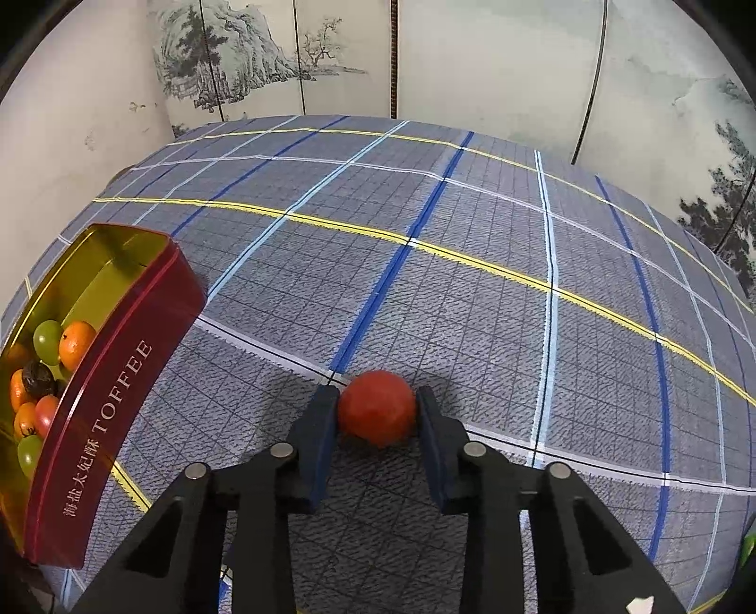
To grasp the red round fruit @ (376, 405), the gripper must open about 29 mm.
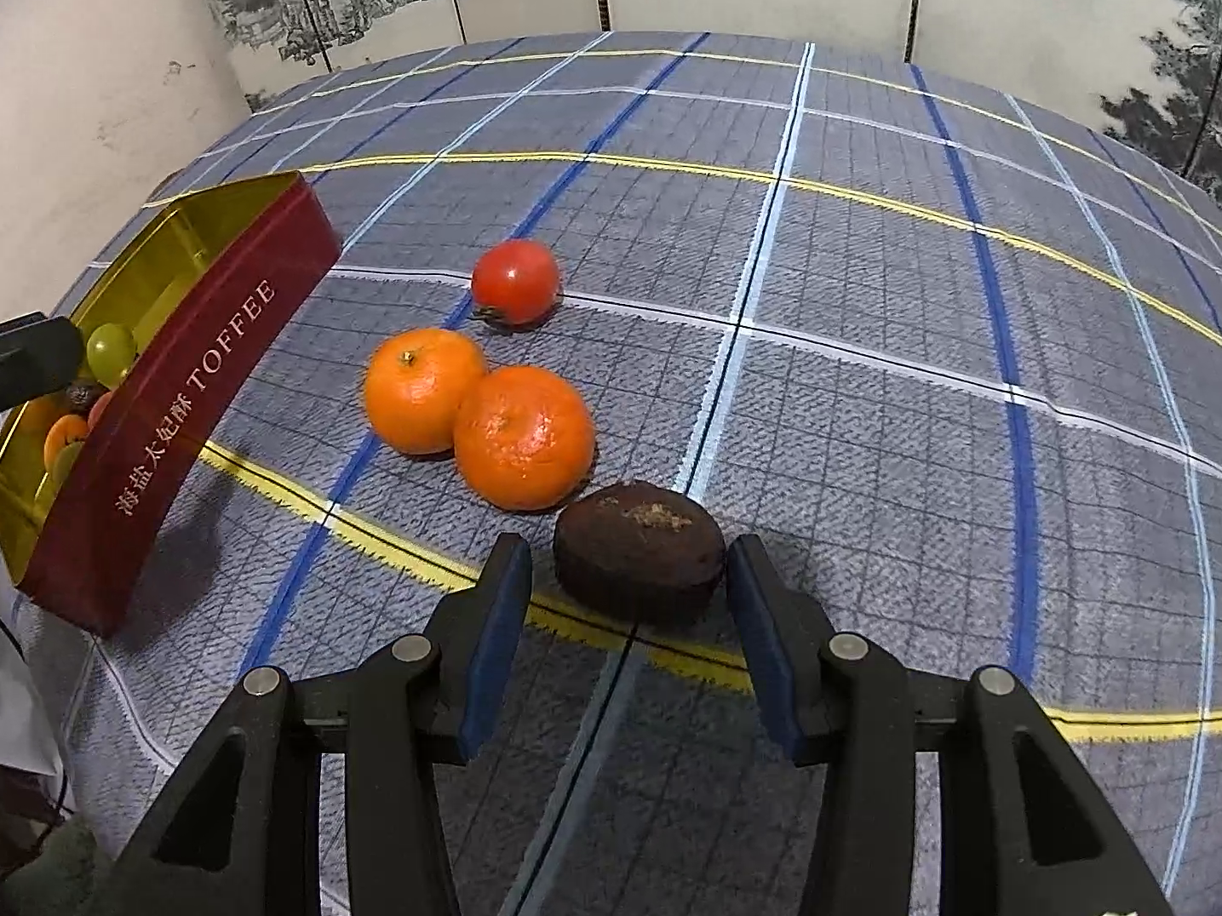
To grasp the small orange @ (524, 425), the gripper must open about 37 mm.
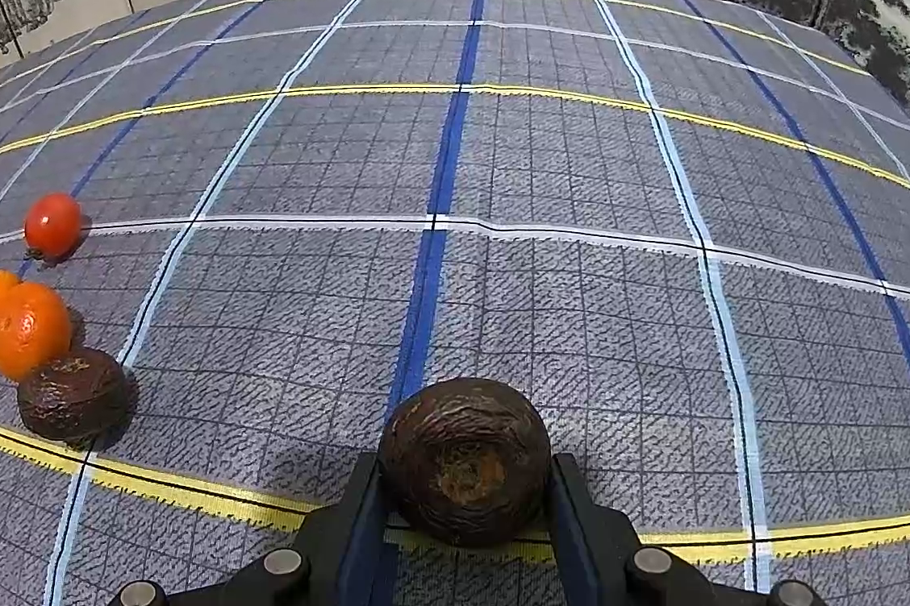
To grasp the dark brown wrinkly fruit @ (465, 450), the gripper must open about 39 mm.
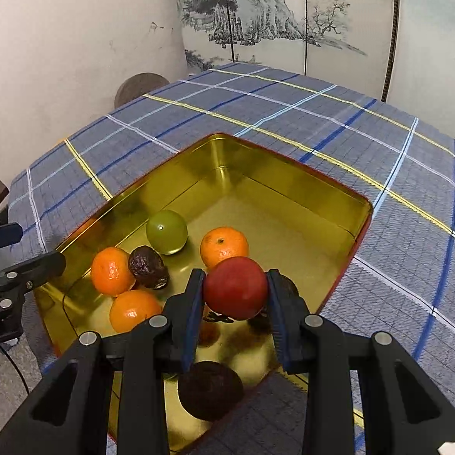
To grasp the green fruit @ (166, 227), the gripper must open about 34 mm.
